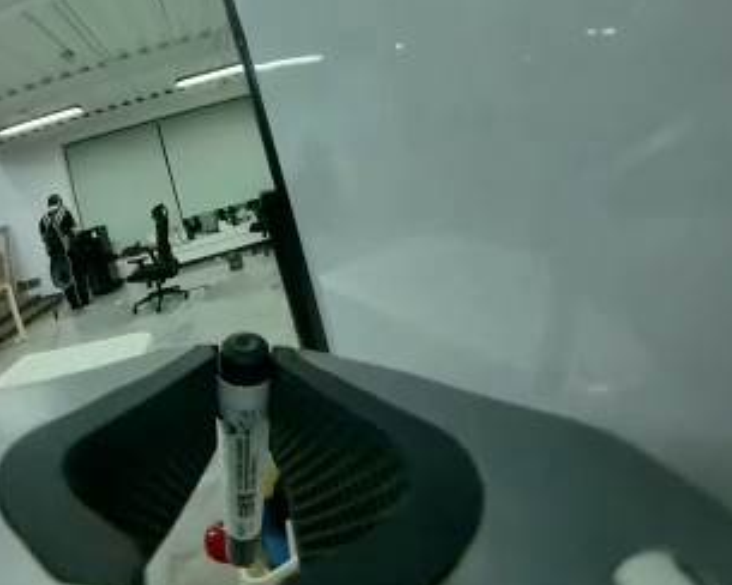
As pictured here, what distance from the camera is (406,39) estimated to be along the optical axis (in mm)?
93

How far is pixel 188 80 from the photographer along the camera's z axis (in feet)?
10.351

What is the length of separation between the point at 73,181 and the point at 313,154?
15.044 feet

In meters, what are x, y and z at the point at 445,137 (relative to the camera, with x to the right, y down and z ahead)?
(0.025, -0.043, 0.102)

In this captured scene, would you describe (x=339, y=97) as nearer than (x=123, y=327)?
Yes

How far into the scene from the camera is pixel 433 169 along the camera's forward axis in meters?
0.113

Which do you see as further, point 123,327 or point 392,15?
point 123,327

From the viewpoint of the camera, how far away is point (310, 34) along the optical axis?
13.5 cm

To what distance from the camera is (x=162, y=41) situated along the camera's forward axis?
2717 millimetres

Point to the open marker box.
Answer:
(262, 555)

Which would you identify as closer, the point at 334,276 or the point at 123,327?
the point at 334,276

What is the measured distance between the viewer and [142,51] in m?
2.747

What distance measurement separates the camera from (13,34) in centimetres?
144.3

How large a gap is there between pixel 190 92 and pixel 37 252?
9.477 feet

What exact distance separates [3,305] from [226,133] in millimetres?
3713

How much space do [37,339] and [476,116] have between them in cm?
469.9

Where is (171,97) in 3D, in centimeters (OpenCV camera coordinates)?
(-217.2, -216.9, 329.7)

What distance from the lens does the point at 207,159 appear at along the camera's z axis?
3771mm
